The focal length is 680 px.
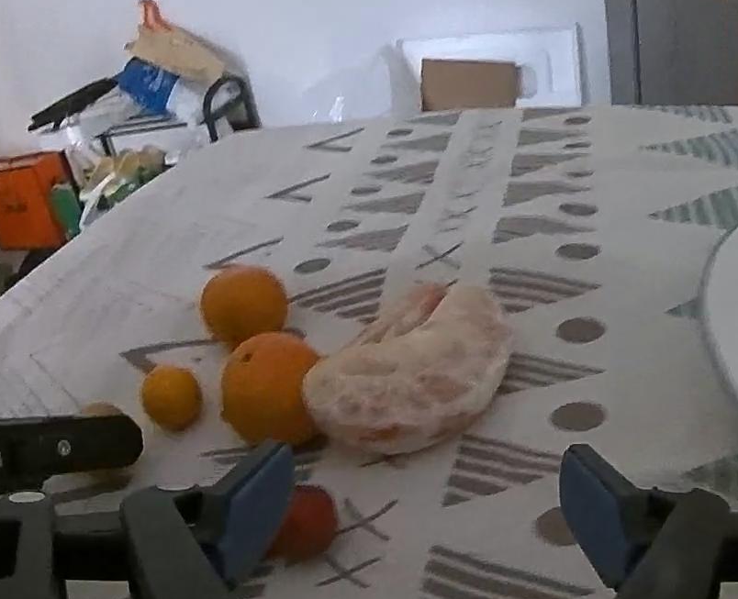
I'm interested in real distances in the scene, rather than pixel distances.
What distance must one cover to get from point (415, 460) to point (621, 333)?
0.311ft

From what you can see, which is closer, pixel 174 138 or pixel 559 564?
pixel 559 564

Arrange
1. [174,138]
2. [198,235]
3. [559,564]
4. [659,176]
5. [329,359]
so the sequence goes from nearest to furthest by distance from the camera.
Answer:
[559,564] → [329,359] → [659,176] → [198,235] → [174,138]

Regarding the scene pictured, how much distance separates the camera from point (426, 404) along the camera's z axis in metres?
0.22

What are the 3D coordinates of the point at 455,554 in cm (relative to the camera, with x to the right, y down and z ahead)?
(2.4, 7.4, 18.8)

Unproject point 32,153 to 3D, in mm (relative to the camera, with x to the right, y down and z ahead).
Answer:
(-1231, -521, 2248)

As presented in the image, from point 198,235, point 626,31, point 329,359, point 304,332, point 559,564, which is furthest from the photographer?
point 626,31

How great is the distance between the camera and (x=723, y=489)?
178mm

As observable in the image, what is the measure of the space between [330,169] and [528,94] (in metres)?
1.30

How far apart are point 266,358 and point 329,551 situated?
0.228 feet

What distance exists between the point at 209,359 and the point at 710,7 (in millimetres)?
1522

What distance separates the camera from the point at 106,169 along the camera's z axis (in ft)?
6.19

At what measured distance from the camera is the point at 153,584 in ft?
0.23

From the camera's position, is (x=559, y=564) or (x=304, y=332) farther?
(x=304, y=332)

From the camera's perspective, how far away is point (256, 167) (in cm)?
49.2

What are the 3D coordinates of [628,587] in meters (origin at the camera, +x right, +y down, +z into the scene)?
(0.028, 0.032, 0.066)

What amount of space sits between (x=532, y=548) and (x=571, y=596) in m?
0.02

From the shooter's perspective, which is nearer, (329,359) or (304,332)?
(329,359)

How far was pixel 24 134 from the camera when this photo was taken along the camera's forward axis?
227.9 centimetres

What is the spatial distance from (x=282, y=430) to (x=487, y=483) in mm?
71

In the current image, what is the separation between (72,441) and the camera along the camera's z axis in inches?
7.36

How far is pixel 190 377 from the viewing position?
261 millimetres

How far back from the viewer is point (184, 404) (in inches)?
10.01
